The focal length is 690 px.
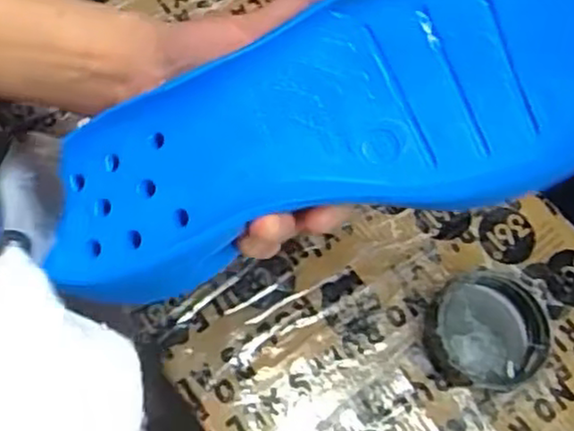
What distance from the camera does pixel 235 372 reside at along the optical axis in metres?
0.379

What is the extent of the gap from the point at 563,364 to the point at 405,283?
9.5 centimetres

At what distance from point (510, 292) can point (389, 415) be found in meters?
0.097

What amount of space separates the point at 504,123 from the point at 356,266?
6.18 inches

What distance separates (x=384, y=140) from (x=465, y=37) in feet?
0.169

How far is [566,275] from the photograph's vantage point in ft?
1.387

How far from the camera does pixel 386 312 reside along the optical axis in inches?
15.86

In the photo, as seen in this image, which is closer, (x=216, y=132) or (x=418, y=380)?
(x=216, y=132)

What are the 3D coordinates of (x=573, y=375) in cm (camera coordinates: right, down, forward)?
(15.7, 8.7, 40.7)

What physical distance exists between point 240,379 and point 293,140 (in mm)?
150

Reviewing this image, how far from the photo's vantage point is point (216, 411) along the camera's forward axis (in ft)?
1.215

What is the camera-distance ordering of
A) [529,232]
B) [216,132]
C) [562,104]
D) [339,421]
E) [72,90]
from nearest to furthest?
[562,104], [216,132], [72,90], [339,421], [529,232]

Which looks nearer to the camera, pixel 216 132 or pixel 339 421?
pixel 216 132

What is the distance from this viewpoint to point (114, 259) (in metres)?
0.298

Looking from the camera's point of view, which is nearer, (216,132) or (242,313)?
(216,132)

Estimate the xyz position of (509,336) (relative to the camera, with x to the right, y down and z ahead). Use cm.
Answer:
(12.2, 6.6, 40.3)

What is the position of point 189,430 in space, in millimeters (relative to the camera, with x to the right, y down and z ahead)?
(-67, 145, 479)

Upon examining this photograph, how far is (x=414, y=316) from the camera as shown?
40.4 cm

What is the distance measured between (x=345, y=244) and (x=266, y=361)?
82mm

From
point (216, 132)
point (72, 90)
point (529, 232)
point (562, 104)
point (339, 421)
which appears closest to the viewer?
point (562, 104)

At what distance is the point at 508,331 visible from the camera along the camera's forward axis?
40.3 cm

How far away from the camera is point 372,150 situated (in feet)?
0.935

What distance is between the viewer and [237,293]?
396 millimetres
